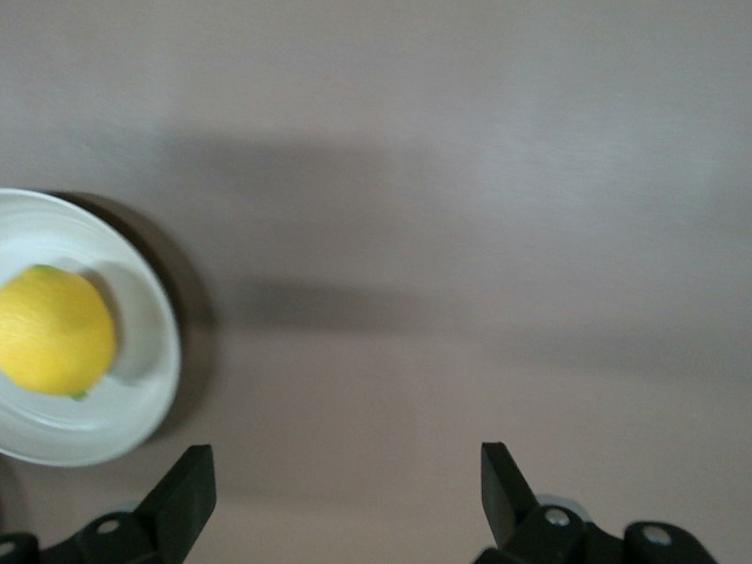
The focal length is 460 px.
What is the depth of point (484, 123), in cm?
27.8
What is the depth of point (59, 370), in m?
0.28
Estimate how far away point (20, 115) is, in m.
0.30
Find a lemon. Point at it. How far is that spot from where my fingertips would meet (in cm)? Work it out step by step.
Where the fingertips would meet: at (349, 449), depth ≈ 16.4 cm
Lemon: at (52, 331), depth ≈ 26.8 cm
Ahead = object depth - fingertip depth = 26.8 - 16.4 = 10.4 cm
Right of the fingertips ≈ -18.4 cm
Down from the fingertips ≈ -3.1 cm
Straight-line distance = sqrt(ahead^2 + right^2 + down^2) = sqrt(10.4^2 + (-18.4)^2 + (-3.1)^2) = 21.4 cm
